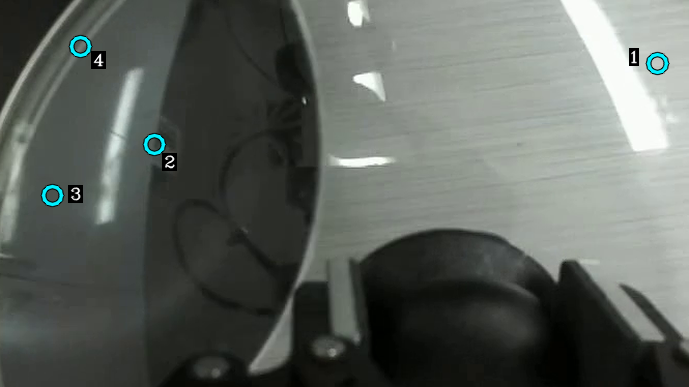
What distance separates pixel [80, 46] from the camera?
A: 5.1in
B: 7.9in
B
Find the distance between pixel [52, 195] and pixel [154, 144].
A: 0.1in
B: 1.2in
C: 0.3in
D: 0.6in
B
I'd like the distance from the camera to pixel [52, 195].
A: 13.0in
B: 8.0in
B
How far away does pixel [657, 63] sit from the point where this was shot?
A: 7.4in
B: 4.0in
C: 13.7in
C
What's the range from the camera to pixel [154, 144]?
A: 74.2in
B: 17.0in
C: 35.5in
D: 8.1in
D
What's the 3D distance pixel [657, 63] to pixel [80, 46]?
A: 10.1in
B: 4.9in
A
